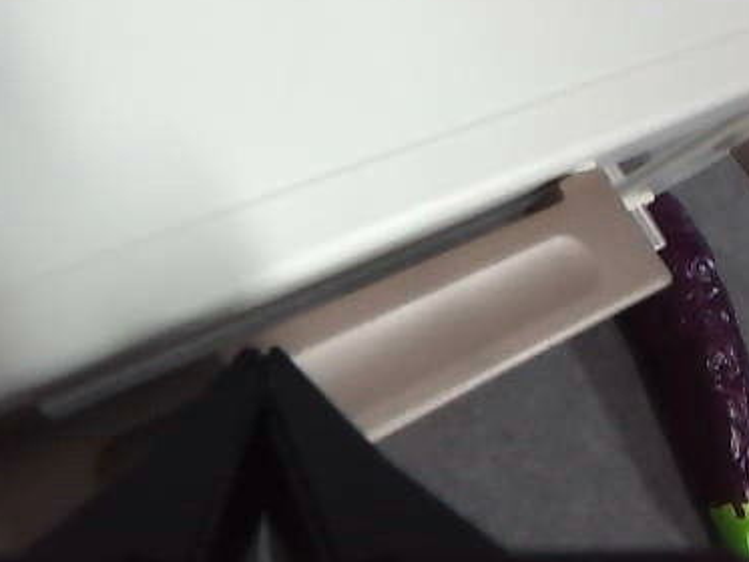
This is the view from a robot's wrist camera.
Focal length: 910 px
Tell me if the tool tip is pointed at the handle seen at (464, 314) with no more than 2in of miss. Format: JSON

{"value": true}

